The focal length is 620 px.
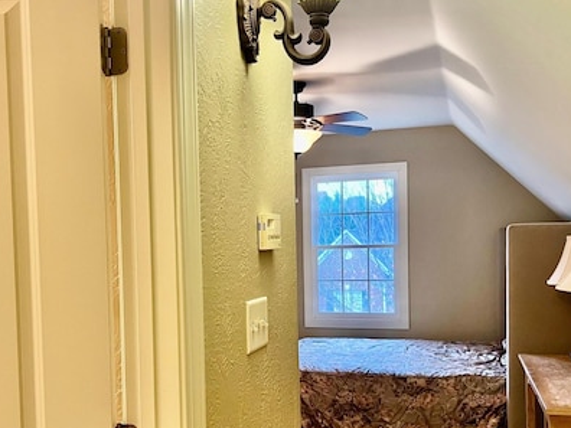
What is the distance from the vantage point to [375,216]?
19.2 feet

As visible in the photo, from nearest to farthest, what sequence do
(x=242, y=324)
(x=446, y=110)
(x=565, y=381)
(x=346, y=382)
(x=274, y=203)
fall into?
(x=242, y=324) < (x=274, y=203) < (x=565, y=381) < (x=346, y=382) < (x=446, y=110)

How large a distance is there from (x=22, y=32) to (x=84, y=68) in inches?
5.2

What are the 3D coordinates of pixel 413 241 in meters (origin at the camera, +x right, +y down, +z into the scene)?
(1.14, 0.26, 5.72)

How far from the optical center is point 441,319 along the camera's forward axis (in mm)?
5611

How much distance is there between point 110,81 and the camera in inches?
42.9

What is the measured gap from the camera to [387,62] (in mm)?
3738

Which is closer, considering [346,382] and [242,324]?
[242,324]

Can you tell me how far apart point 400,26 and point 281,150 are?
157 centimetres

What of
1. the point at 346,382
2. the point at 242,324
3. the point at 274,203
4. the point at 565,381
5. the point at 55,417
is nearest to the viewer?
the point at 55,417

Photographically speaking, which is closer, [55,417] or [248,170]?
[55,417]

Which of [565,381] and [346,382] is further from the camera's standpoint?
[346,382]

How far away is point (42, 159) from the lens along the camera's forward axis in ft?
3.50

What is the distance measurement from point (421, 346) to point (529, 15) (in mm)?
3358

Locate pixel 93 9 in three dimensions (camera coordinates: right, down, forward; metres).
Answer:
(-0.34, -0.36, 1.08)

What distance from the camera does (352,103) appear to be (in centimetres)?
478

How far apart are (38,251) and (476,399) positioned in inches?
139

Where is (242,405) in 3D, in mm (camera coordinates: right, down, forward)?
(-97, 440, 1380)

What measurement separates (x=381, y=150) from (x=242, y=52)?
4.48 m

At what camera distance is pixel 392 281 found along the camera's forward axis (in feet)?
18.9

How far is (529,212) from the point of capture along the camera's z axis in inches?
219

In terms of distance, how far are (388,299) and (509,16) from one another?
3.78 m

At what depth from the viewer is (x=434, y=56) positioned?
3615 millimetres
